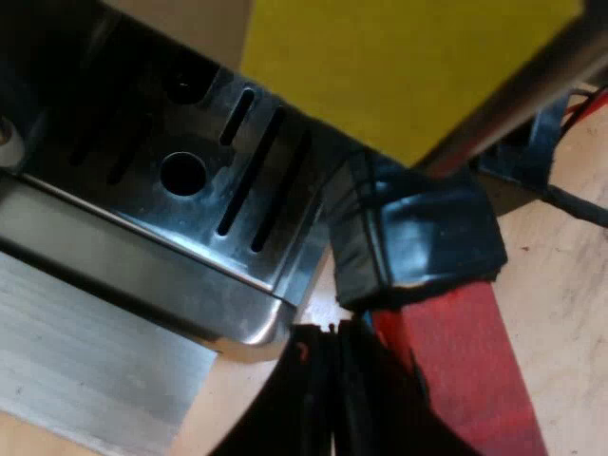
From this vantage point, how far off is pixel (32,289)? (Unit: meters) About 0.220 meters from the camera.
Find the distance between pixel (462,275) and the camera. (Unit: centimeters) Maybe 11.2 centimeters.
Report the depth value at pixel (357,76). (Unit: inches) 2.7 inches from the camera.
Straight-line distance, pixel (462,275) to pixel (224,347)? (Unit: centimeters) Close to 15.4 centimeters.
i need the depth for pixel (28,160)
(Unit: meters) Close to 0.225 meters.
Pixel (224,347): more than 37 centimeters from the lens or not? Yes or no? no
